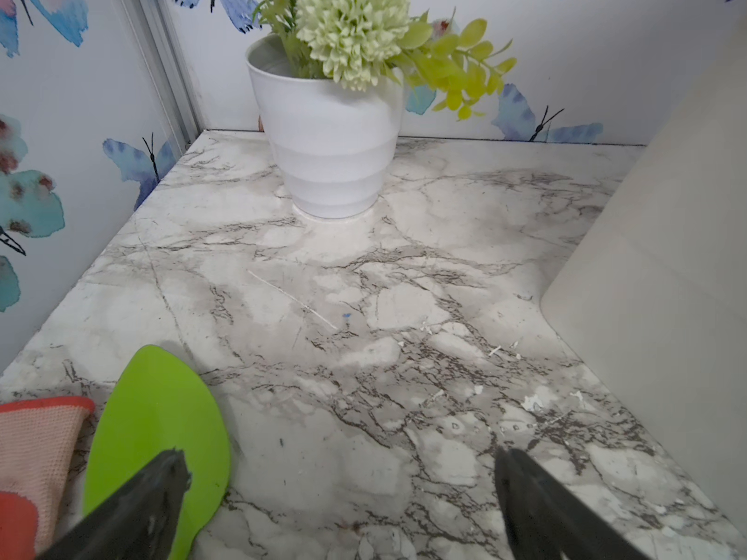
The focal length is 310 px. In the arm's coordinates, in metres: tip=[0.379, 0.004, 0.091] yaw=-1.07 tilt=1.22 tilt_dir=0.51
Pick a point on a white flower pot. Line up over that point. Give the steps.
White flower pot: pixel (332, 129)
Spot straight below the gripper: (335, 516)
Gap right in the picture ≈ 0.001 m
Gap up in the picture ≈ 0.195 m
Picture right, in the arm's axes = (cos(yaw), sin(yaw)) = (cos(-1.07), sin(-1.07)) = (0.480, -0.877)
Picture up, in the arm's axes = (-sin(yaw), cos(yaw)) = (0.877, 0.480)
Move = gap right × picture right + gap up × picture up = 0.001 × (0.480, -0.877) + 0.195 × (0.877, 0.480) = (0.171, 0.093) m
Goal = tip + move = (0.379, 0.004) + (0.171, 0.093) = (0.550, 0.097) m
Distance to move = √(0.171² + 0.093²) = 0.195 m
Lined up before the move (within 0.02 m)? 0.195 ≥ 0.02, so no
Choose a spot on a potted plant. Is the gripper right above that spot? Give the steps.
Potted plant: pixel (332, 65)
Spot straight below the gripper: (335, 516)
Gap right in the picture ≈ 0.002 m
Gap up in the picture ≈ 0.174 m
Picture right, in the arm's axes = (cos(yaw), sin(yaw)) = (cos(-1.07), sin(-1.07)) = (0.480, -0.877)
Picture up, in the arm's axes = (-sin(yaw), cos(yaw)) = (0.877, 0.480)
Move = gap right × picture right + gap up × picture up = 0.002 × (0.480, -0.877) + 0.174 × (0.877, 0.480) = (0.154, 0.082) m
Goal = tip + move = (0.379, 0.004) + (0.154, 0.082) = (0.533, 0.086) m
Distance to move = √(0.154² + 0.082²) = 0.174 m
Lined up (within 0.02 m)? 0.174 ≥ 0.02, so no
